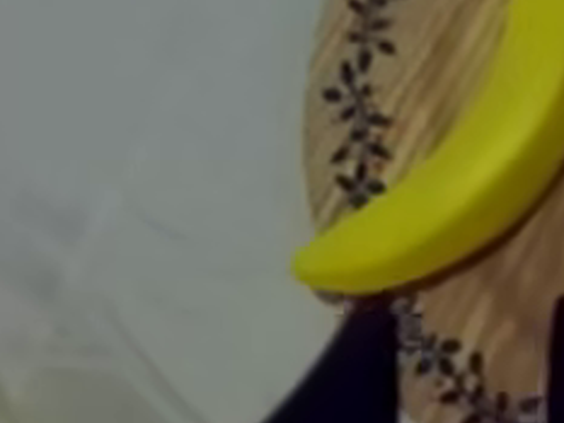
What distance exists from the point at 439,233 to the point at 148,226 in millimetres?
157

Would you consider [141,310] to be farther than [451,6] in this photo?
Yes

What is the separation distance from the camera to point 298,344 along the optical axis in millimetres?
371

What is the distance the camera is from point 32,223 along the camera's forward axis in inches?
17.98

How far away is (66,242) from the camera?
1.454 feet

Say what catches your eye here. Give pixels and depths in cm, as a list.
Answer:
- banana (468, 143): 30.9 cm

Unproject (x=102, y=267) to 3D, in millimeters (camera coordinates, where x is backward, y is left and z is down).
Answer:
(-429, 83, 26)

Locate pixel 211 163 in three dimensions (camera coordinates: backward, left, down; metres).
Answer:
(-0.408, 0.031, -0.021)

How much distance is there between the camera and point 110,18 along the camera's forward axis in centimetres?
45.4

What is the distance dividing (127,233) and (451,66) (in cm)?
16.7

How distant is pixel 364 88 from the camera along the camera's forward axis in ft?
1.20

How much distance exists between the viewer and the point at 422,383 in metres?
0.33

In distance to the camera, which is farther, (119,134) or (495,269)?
(119,134)

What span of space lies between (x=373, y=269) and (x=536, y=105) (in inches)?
3.10

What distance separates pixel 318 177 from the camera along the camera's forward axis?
366 mm

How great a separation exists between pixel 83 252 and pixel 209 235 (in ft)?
0.24

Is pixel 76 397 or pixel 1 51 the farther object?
pixel 1 51

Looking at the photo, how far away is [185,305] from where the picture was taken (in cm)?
40.3
